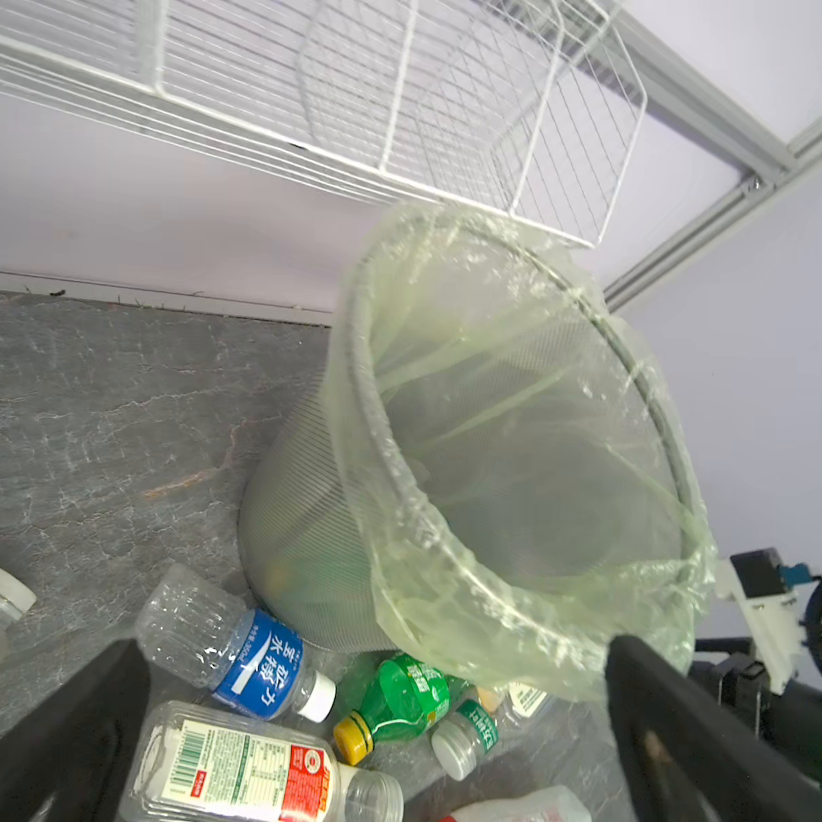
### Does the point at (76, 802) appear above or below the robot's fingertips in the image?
below

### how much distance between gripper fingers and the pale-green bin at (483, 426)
352 millimeters

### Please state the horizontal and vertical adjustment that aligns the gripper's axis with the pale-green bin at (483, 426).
right by 110 millimeters, down by 121 millimeters

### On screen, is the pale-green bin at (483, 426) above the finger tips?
yes

